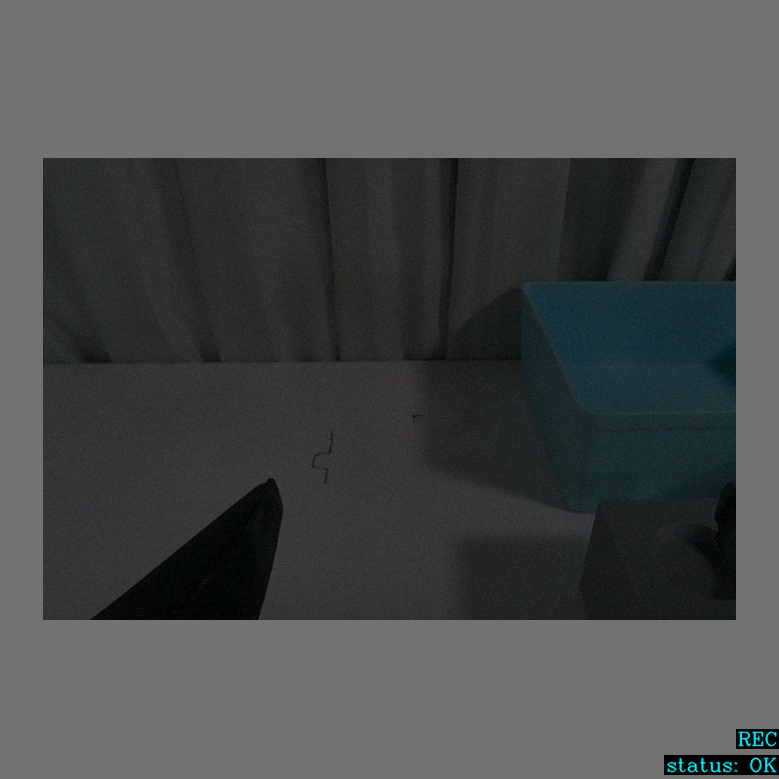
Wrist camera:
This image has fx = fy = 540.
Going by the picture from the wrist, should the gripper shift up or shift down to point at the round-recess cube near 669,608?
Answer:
Down.
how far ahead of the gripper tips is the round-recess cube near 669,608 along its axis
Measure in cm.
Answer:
8.7 cm.
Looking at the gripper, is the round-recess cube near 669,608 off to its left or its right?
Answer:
Right.
